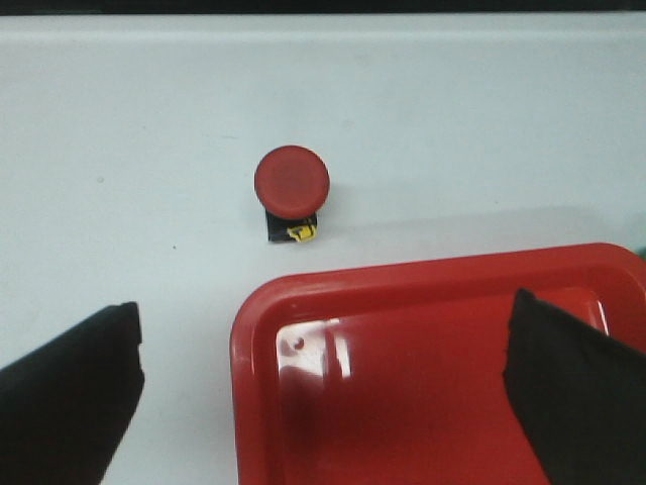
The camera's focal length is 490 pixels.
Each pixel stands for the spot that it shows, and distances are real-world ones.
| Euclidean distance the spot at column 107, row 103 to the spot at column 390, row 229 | 203 mm. |
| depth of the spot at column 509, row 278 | 302 mm. |
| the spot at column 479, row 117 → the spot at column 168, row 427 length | 287 mm. |
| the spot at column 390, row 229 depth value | 328 mm. |
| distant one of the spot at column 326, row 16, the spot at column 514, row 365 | The spot at column 326, row 16. |
